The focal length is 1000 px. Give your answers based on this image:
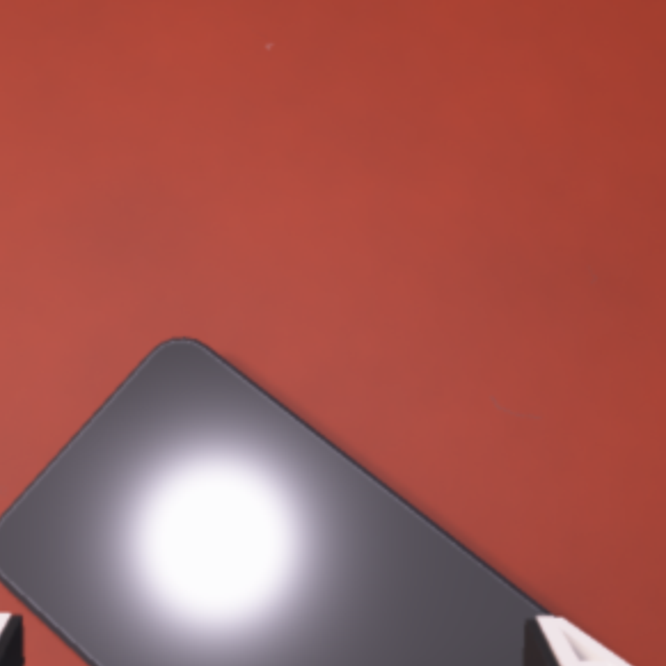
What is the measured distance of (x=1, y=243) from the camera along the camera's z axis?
27.2cm

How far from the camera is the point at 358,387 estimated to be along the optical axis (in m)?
0.262

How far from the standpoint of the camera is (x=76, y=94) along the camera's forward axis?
0.291 meters

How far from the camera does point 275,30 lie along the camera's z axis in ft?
0.990

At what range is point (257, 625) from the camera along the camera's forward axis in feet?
0.762

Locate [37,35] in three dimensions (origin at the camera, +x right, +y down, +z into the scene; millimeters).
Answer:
(-91, -92, 298)

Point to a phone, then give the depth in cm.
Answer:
[282,607], 23.4 cm

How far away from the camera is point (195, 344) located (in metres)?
0.256

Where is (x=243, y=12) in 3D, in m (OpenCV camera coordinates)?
(-0.028, -0.100, 0.304)

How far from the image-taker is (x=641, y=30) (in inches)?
12.06

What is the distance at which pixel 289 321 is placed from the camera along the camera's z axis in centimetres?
26.8
